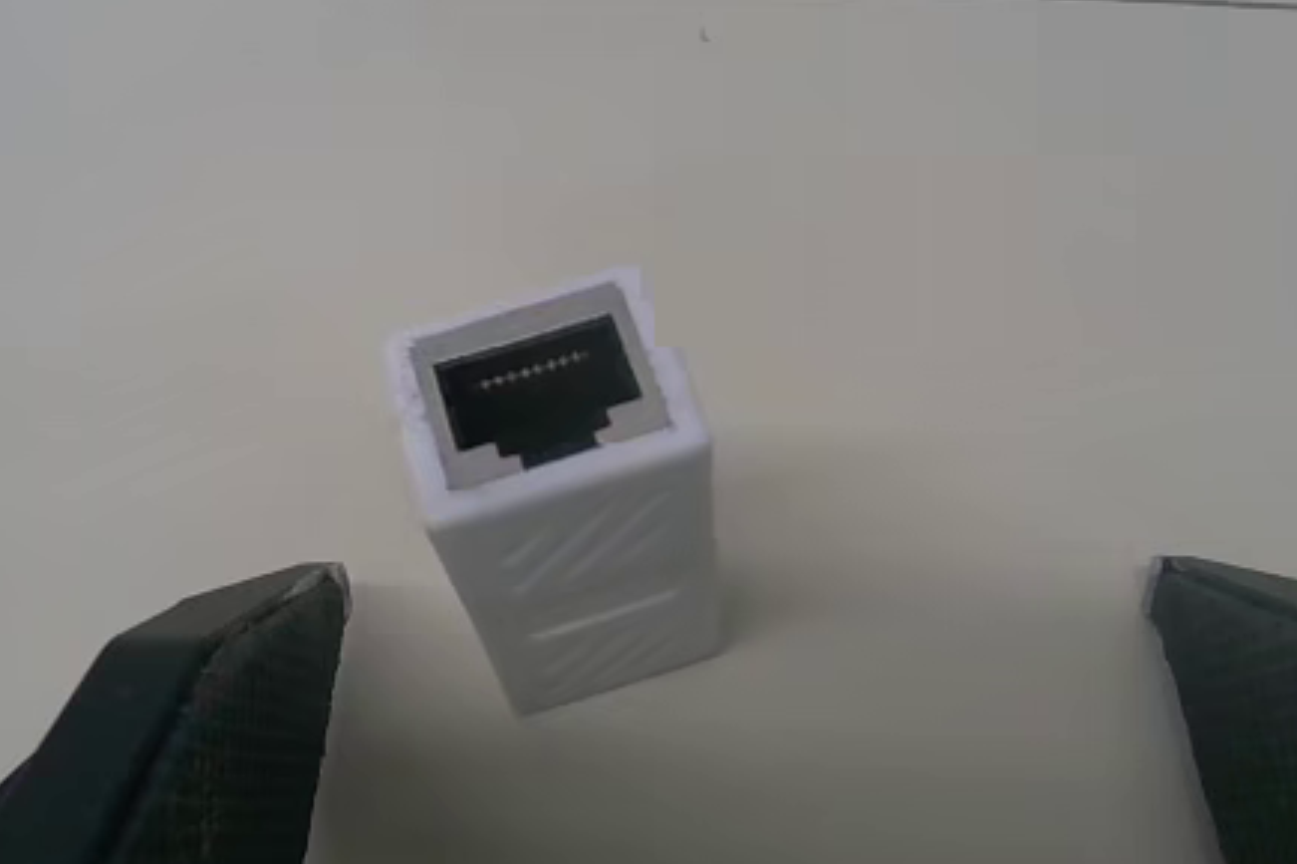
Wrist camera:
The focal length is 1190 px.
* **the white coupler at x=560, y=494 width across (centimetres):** 2
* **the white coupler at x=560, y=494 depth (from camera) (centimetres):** 8
